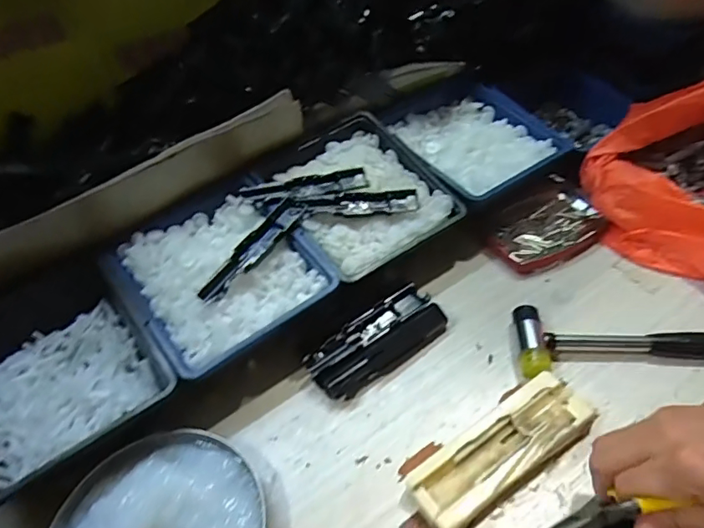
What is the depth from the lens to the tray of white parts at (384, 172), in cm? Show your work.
Edges: (329, 130), (409, 251)
Real size across the view ≈ 13.8 cm
Size in the image = √((409 - 329)² + (251 - 130)²) = 145 px
Focal length ≈ 520 px
Distance from the camera = focal length × real size / size in the image = 520 × 13.8 / 145 = 49.5 cm
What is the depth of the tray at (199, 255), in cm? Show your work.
Edges: (160, 341), (312, 240)
Real size across the view ≈ 16.0 cm
Size in the image = √((312 - 160)² + (341 - 240)²) = 182 px
Distance from the camera = focal length × real size / size in the image = 520 × 16.0 / 182 = 45.7 cm
